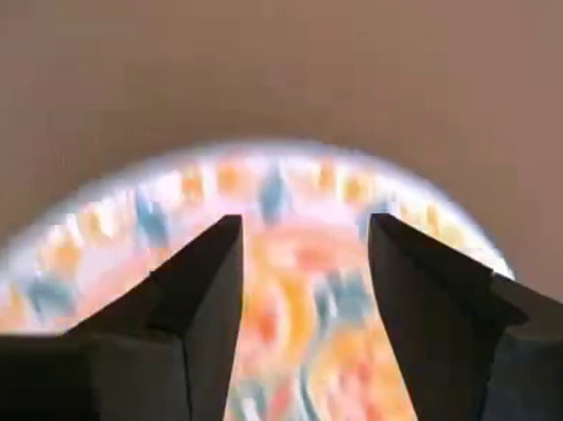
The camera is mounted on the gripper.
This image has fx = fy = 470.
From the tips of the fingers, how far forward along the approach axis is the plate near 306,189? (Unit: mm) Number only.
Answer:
34
